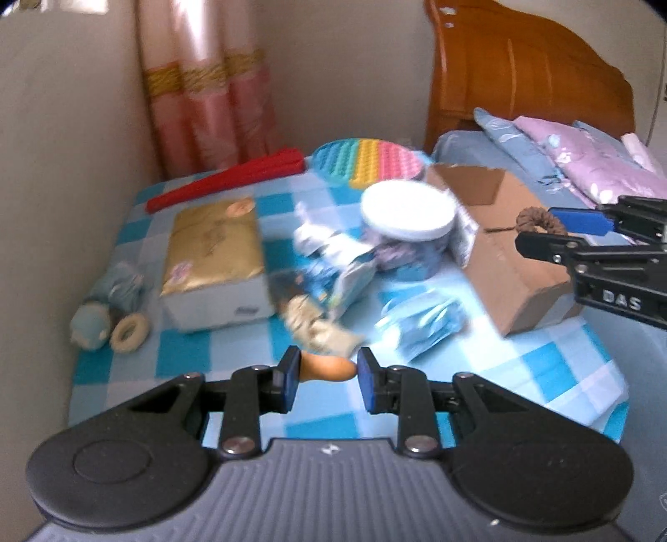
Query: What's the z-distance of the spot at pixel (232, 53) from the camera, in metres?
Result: 0.511 m
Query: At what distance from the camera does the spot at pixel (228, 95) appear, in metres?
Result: 0.519 m
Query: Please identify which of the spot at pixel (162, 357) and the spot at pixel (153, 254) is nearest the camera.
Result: the spot at pixel (162, 357)
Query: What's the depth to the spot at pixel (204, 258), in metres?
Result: 0.269 m
